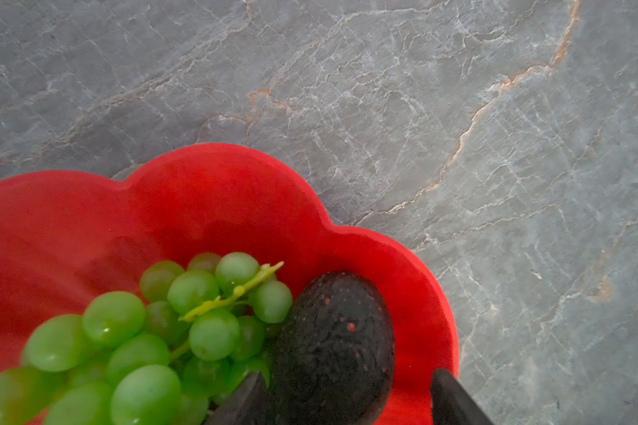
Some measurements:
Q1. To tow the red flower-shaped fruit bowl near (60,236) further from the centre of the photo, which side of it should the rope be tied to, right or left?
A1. Left.

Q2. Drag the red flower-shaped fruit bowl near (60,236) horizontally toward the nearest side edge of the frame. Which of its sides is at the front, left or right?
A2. Left.

